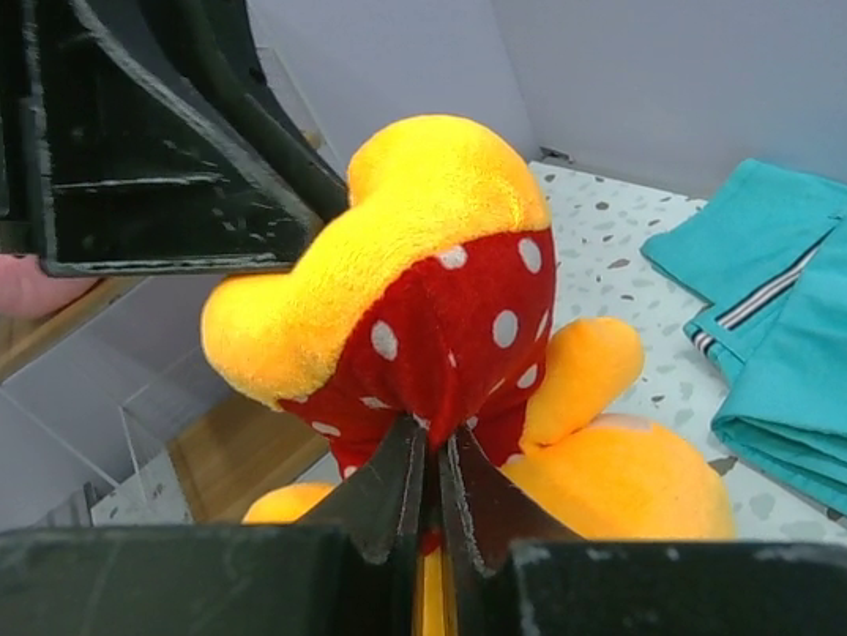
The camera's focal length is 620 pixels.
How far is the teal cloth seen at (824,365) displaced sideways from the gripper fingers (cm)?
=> Right: 25.4 cm.
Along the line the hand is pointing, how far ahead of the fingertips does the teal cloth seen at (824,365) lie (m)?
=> About 0.167 m.
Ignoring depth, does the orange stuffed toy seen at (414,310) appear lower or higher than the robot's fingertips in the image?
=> Higher.
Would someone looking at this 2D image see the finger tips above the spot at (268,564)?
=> Yes.
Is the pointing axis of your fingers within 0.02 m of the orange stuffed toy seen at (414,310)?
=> No.
